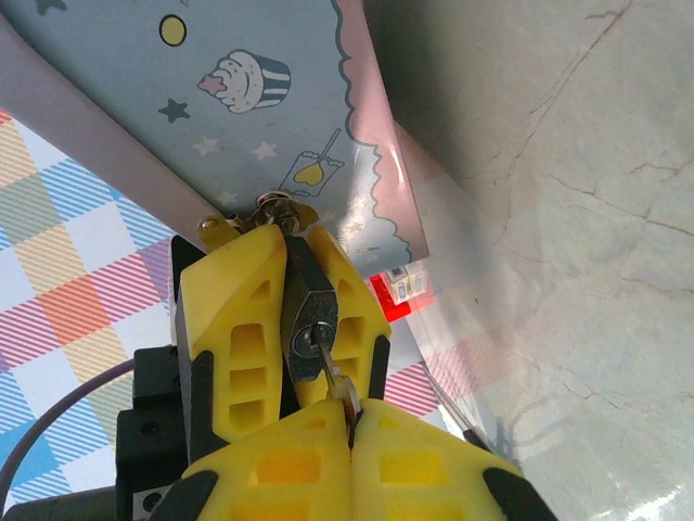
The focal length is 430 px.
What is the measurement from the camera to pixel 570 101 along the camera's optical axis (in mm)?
94

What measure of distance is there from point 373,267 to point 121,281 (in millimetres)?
608

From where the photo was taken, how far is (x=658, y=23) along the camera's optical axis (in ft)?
0.222

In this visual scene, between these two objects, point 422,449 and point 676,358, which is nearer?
point 422,449

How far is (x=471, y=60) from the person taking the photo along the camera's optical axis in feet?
0.420

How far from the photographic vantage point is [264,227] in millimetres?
124

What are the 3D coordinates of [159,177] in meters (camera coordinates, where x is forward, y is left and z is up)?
(0.116, 0.050, 0.023)

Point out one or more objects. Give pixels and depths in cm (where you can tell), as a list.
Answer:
- key (329, 370)
- padlock (308, 315): 11.4 cm
- keyway (308, 340): 11.8 cm

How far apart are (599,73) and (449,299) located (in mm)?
223

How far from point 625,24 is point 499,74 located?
1.77 inches

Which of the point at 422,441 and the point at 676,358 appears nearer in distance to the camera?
the point at 422,441

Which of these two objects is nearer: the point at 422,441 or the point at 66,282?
the point at 422,441

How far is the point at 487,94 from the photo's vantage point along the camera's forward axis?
12.8cm

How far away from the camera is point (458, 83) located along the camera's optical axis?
0.142 m

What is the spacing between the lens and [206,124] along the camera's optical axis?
0.108 m

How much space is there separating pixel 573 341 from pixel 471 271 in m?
0.081

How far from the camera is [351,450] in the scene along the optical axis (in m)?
0.069

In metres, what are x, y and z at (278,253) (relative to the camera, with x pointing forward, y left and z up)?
(0.115, 0.017, 0.002)
